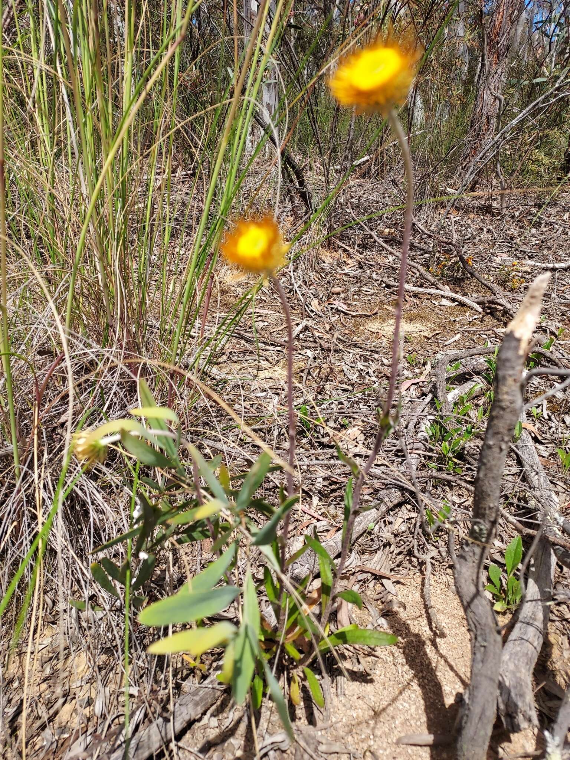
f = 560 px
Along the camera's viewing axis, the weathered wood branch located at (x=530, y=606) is 41 centimetres out.
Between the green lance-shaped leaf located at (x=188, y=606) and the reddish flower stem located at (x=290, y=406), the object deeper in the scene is the reddish flower stem.
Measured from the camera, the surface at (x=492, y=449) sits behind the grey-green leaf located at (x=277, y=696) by 5 centimetres.
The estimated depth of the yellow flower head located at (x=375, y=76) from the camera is 22 centimetres.
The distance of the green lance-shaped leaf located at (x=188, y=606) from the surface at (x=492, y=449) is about 17 centimetres.
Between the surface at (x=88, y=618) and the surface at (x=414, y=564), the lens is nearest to the surface at (x=88, y=618).
